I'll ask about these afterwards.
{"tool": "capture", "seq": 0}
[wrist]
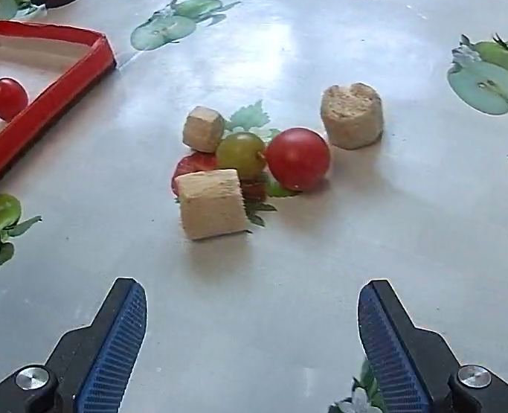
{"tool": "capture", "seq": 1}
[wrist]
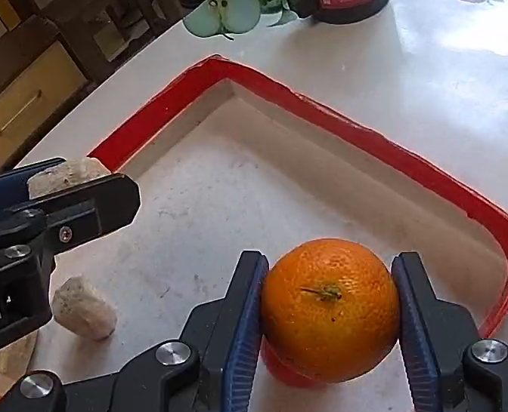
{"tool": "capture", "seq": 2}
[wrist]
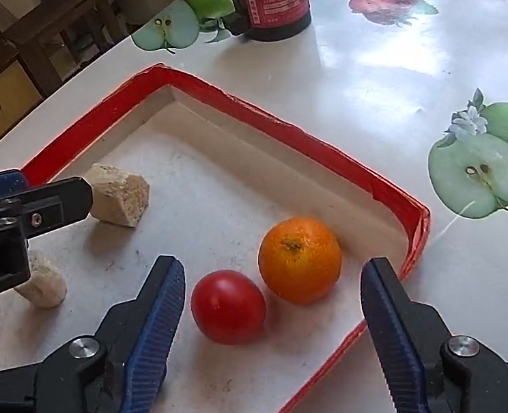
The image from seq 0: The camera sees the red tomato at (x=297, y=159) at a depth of nine inches.
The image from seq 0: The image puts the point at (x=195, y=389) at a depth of seven inches.
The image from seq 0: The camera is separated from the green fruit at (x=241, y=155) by nine inches.
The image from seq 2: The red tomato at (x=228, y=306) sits six inches from the camera.
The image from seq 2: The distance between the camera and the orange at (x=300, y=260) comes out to six inches.
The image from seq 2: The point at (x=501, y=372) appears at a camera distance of three inches.
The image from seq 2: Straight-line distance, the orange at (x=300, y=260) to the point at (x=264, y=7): eight inches.
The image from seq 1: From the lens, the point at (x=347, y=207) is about eight inches away.
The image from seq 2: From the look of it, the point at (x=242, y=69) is eleven inches from the camera.
